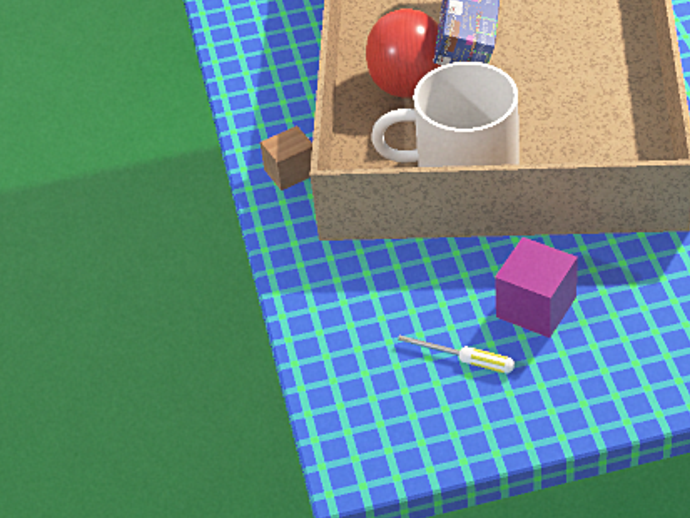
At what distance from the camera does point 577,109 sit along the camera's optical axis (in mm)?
1410

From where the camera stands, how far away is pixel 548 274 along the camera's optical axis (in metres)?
1.23

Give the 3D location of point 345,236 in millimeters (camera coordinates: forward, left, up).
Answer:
(1328, 0, 18)

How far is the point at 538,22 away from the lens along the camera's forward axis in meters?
1.49

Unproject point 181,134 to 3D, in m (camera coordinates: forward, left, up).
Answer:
(2.566, 0.256, 0.195)

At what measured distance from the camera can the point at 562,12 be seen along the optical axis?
59.08 inches

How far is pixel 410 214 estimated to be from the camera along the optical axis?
1.31 m

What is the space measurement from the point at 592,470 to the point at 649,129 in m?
0.34

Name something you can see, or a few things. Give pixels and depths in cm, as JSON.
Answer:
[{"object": "mug", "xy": [458, 106], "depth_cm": 137.5}, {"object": "block", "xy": [535, 286], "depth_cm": 121.8}]

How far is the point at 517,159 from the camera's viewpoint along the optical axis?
134.9 cm

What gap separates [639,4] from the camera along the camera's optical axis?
1500mm

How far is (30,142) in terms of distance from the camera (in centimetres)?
258.1
